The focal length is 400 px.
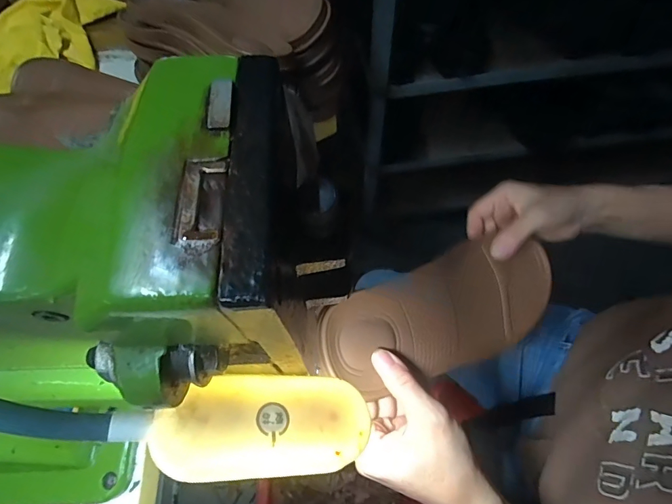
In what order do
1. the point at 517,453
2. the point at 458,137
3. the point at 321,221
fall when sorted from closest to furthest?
the point at 517,453
the point at 458,137
the point at 321,221

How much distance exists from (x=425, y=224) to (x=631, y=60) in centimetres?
68.2

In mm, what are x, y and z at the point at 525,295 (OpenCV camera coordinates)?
(184, 42, 392)

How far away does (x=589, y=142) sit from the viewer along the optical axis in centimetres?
100.5

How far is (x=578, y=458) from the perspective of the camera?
31.0cm

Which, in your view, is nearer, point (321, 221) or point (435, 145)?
point (435, 145)

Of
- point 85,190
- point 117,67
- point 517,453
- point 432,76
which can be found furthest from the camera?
point 432,76

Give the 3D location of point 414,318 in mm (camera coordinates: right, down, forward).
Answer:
(64, 53, 326)

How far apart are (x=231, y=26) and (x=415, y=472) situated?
514mm

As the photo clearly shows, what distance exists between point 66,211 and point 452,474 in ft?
0.846

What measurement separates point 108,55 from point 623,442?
0.821 m

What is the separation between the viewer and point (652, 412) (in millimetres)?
257

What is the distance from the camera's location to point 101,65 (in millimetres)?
659

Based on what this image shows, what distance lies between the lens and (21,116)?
451mm

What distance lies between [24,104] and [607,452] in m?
0.661

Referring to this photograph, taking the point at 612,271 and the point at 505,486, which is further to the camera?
the point at 612,271

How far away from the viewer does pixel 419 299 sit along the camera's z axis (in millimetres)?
337

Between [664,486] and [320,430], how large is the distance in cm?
21.6

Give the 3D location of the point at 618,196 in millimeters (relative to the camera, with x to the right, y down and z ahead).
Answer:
(279, -54, 397)

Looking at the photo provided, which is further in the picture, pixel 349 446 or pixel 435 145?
pixel 435 145

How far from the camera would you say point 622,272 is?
98.2 centimetres

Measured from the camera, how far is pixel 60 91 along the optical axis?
466 millimetres

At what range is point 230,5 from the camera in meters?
0.542
